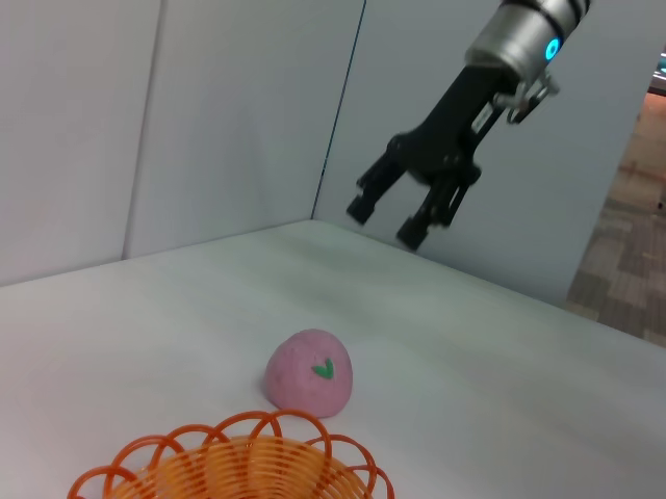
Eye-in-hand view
A string stretched from the spot at pixel (559, 437) to the spot at pixel (280, 483) would measure twenty-six centimetres.
Checking the spot at pixel (559, 437) against the spot at pixel (280, 483), the farther from the camera turns out to be the spot at pixel (559, 437).
Checking the spot at pixel (594, 42) against the spot at pixel (27, 179), the farther from the camera turns out to be the spot at pixel (594, 42).
The distance between the camera and the spot at pixel (441, 323) comes out to sixty-seven centimetres.
From the viewpoint of this photo, the spot at pixel (618, 206) is four hundred sixty-nine centimetres away.
